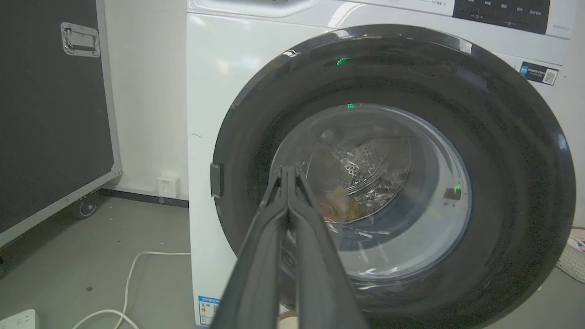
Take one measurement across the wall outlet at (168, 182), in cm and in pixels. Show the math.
Actual span ≈ 11.8 cm
Endpoints: (168, 173), (168, 197)
Span in the image = 197 - 173 = 24 px
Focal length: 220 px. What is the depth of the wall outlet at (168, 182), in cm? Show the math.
Depth = focal length * actual span / span in the image = 220 * 11.8 / 24 = 108.2 cm
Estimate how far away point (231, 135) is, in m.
0.367
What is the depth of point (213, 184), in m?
0.388
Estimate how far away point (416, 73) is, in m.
0.303
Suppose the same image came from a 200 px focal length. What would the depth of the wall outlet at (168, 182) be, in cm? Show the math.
Depth = focal length * actual span / span in the image = 200 * 11.8 / 24 = 98.3 cm
